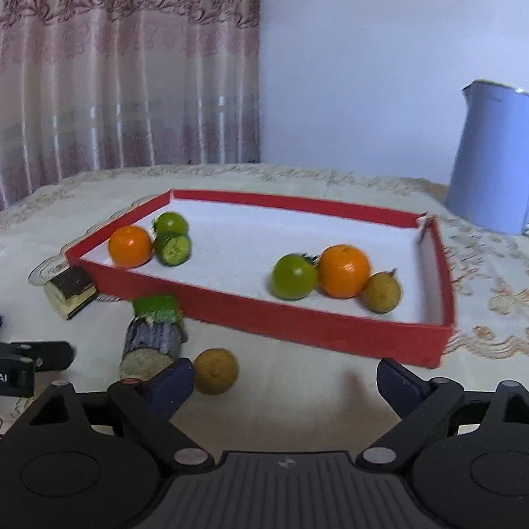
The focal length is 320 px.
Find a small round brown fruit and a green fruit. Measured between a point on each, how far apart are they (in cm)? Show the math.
Small round brown fruit: pixel (215, 366), depth ≈ 15.7 cm
Green fruit: pixel (294, 275), depth ≈ 22.2 cm
Offset across the image ≈ 6.3 cm
Depth offset = 22.2 − 15.7 = 6.5 cm
Total distance = √(offset across the image² + depth offset²) = √(6.3² + 6.5²) = 9.1 cm
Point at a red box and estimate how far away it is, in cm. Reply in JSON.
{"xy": [373, 335], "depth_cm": 17.7}
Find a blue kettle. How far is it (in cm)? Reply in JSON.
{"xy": [497, 188], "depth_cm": 37.1}
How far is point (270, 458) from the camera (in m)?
0.06
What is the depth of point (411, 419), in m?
0.07
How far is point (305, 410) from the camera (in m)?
0.16
